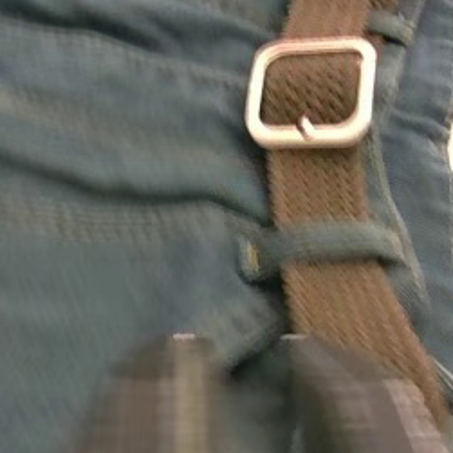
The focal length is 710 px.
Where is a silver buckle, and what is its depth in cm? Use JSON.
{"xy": [304, 134], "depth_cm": 20.4}
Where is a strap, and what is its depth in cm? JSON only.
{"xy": [307, 85], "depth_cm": 21.0}
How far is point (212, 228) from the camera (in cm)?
20.5
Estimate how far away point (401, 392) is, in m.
0.08
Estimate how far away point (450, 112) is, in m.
0.27
